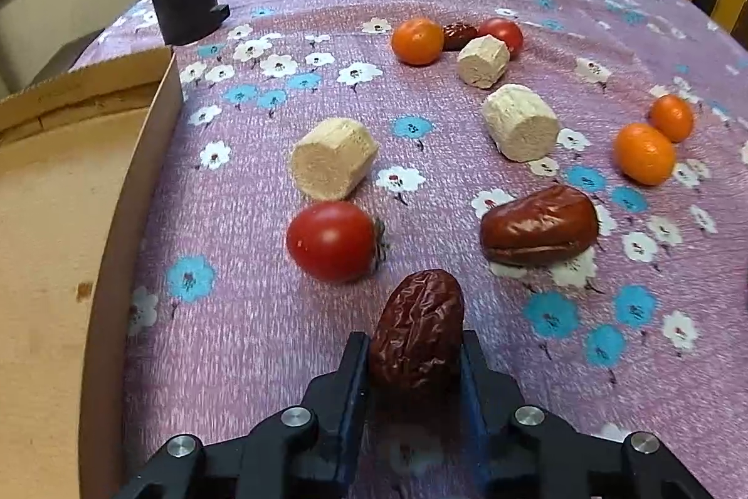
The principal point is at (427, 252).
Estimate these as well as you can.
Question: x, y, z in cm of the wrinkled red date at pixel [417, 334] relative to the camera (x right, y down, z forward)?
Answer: (0.2, 2.5, 10.6)

